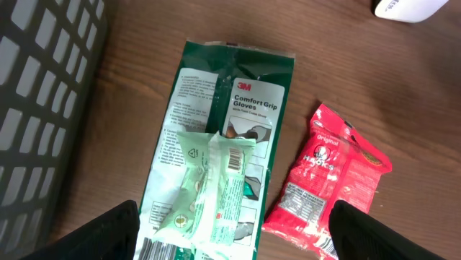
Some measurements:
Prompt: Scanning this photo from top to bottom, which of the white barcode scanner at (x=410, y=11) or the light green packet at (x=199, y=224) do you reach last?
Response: The light green packet

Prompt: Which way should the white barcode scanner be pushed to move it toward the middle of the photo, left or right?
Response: Left

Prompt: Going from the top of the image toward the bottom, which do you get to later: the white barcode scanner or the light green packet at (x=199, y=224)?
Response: The light green packet

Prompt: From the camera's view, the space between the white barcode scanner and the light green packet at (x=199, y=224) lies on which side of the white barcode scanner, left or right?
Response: Left

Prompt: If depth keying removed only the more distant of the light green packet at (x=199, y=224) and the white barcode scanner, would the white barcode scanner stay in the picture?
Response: No

